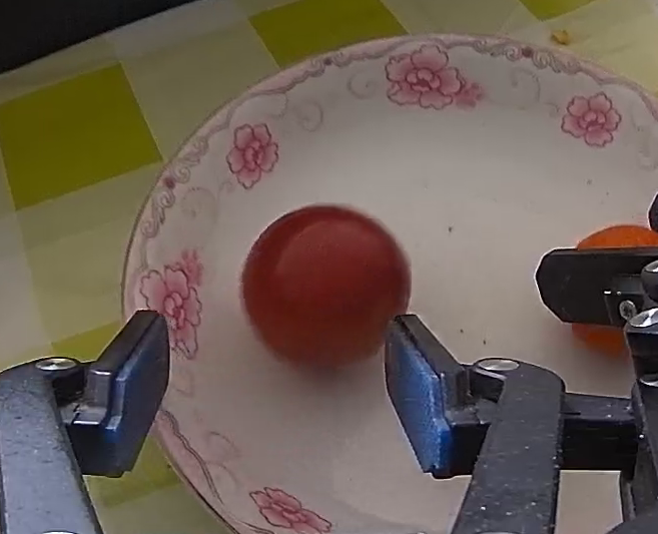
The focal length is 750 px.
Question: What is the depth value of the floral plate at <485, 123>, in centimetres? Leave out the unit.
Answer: 24.7

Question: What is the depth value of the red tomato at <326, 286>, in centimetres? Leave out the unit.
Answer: 17.3

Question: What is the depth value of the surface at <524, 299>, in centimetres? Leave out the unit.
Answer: 21.8

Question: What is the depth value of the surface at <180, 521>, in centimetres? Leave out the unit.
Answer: 18.7

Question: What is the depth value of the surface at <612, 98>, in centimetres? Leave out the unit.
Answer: 23.1

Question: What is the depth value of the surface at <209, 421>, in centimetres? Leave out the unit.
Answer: 17.9

